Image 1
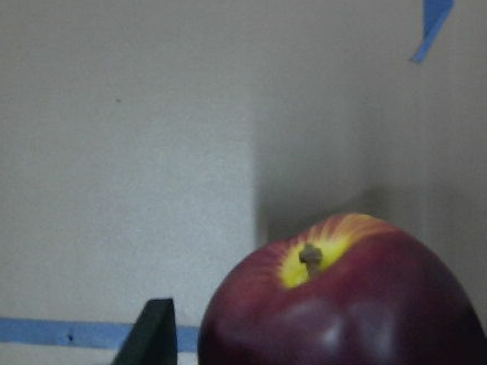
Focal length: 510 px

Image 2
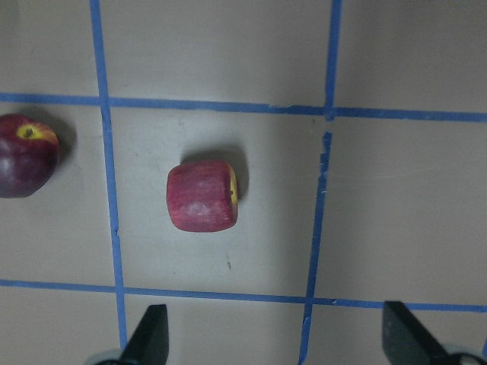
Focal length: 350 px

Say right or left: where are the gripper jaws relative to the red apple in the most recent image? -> right
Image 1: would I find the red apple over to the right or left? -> right
